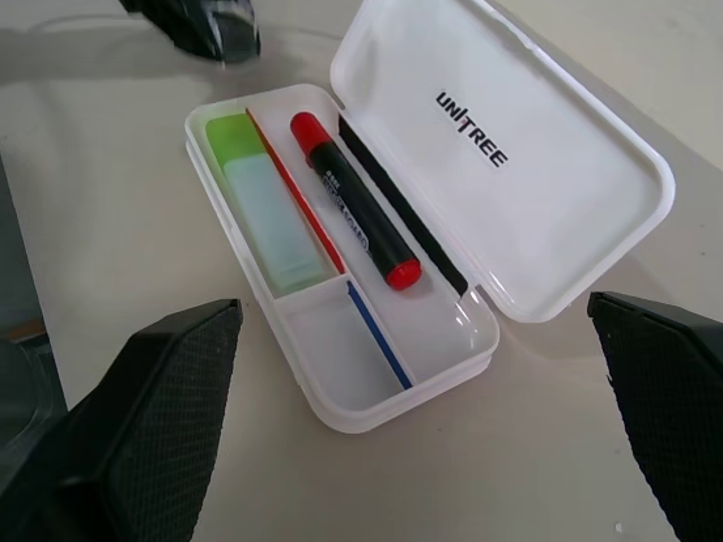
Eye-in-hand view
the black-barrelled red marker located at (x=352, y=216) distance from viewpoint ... 10.3 inches
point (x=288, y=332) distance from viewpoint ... 8.8 inches
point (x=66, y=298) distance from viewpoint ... 9.4 inches
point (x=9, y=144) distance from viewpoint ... 11.4 inches
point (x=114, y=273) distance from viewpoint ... 9.7 inches
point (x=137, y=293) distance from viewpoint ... 9.5 inches
